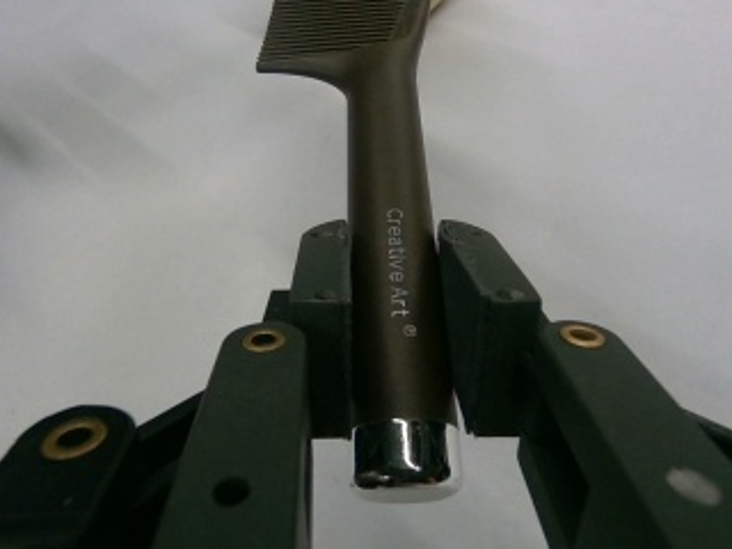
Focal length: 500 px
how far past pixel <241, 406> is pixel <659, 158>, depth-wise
5.8 in
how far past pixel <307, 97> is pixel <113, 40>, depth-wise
3.5 in
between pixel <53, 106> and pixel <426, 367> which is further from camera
pixel <53, 106>
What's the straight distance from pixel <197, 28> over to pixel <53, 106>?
4.4 in
